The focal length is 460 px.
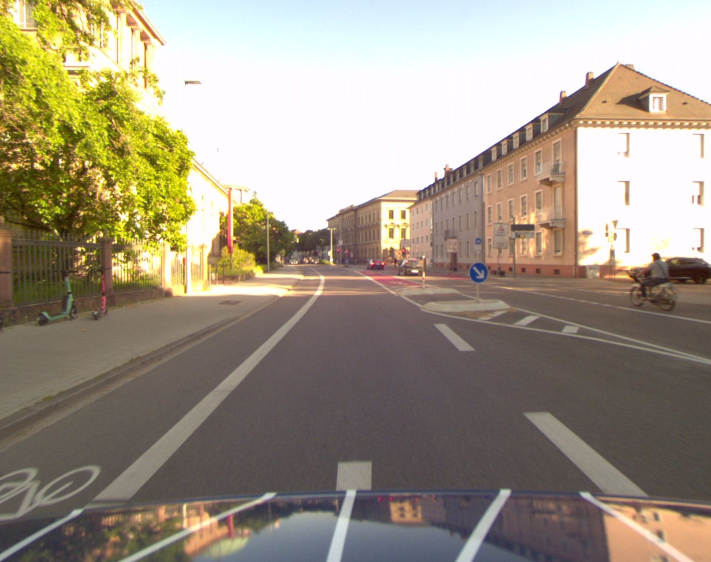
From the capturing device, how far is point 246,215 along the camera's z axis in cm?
5666

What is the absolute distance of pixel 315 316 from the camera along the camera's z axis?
13063mm

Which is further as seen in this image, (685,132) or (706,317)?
(685,132)

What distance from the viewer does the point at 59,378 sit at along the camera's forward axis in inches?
249

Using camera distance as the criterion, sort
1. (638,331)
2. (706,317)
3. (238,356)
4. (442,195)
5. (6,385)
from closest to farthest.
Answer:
(6,385), (238,356), (638,331), (706,317), (442,195)

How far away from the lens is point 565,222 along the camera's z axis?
3384 centimetres

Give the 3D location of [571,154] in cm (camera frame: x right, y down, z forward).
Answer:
(1572, -930, 3304)

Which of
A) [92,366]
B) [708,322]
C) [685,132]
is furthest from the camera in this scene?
[685,132]

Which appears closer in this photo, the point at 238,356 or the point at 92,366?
the point at 92,366

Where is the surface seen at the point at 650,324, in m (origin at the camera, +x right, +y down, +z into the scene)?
(7.01, 1.02, 10.93)

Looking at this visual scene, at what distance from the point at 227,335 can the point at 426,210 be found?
69224 mm

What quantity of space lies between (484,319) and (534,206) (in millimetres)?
30438

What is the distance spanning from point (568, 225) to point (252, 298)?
83.8 feet

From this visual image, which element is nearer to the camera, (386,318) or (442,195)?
(386,318)

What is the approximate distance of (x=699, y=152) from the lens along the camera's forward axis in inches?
1281

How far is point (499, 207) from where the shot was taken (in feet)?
153

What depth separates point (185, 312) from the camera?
13.5 meters

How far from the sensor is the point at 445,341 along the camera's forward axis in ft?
29.5

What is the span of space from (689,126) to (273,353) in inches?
1454

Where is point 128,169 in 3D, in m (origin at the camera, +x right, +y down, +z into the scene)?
(-6.56, -3.24, 13.02)

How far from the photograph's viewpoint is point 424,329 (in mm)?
10442

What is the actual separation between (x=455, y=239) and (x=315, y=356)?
156 feet

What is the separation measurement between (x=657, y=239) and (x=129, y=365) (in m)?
35.9
